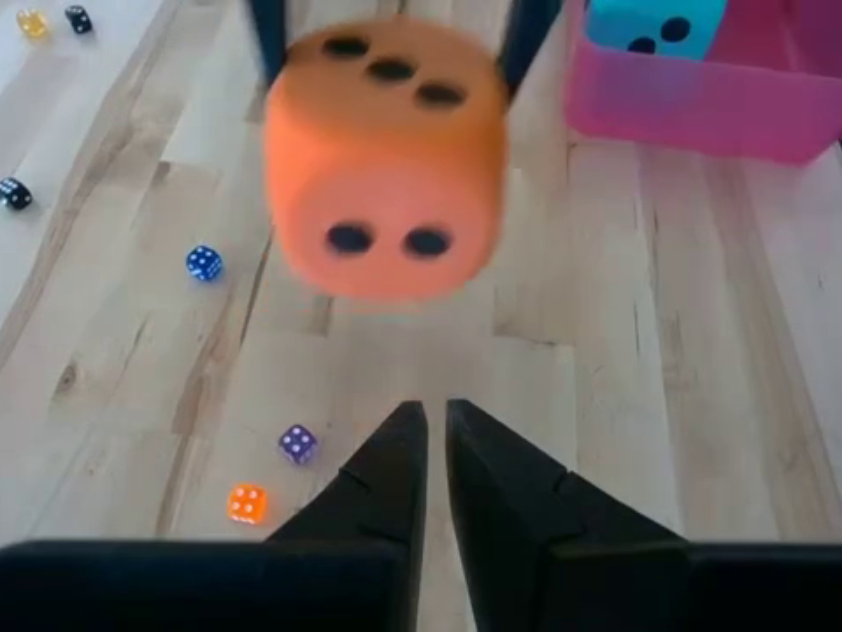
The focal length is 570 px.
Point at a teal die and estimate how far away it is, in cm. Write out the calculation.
Pixel: (667, 27)
Edges: (588, 29), (718, 29)
Apparent size = 718 - 588 = 130 px
Physical size ~ 7.7 cm
Depth = focal length * physical size / apparent size = 570 * 7.7 / 130 = 33.8 cm
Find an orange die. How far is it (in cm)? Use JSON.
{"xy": [249, 494], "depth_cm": 25.6}
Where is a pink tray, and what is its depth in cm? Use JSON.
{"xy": [769, 106], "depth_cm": 33.7}
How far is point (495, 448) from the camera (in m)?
0.08
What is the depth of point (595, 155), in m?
0.38
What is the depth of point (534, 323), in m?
0.31
